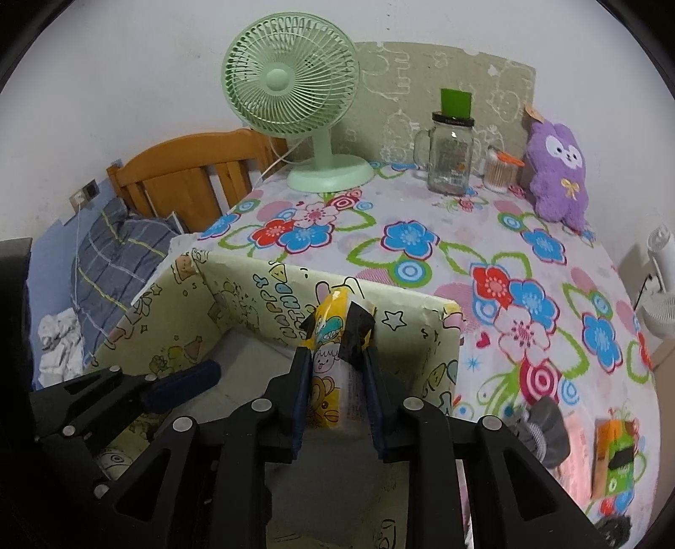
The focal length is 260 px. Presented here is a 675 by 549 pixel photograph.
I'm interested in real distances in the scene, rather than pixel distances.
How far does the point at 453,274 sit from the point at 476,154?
1.182 feet

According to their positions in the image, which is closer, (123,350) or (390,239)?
(123,350)

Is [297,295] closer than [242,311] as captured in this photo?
Yes

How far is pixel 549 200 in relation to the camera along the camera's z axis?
1.039 feet

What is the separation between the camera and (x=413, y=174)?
468mm

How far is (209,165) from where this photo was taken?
2.157ft

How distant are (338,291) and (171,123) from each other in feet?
2.839

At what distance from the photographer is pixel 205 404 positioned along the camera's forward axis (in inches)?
6.46

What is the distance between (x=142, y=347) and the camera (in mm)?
147

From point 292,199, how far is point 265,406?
1.327ft

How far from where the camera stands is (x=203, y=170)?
0.664 m

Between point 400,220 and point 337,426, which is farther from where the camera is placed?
point 400,220

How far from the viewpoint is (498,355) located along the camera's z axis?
0.636 feet

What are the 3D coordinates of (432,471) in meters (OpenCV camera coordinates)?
(0.024, 0.045, 0.049)

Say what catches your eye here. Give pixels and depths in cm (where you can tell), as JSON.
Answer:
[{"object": "yellow cartoon-printed tissue pack", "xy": [326, 362], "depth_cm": 10.4}, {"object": "open pale-green box", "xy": [438, 338], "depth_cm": 11.7}, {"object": "orange-green pack", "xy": [615, 456]}, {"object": "flowered tablecloth", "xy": [422, 253], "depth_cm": 29.8}]

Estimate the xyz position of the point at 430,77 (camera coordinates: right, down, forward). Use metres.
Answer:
(0.186, -0.416, 0.359)

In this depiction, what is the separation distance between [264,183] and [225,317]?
382 millimetres

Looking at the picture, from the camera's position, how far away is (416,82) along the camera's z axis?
14.82 inches
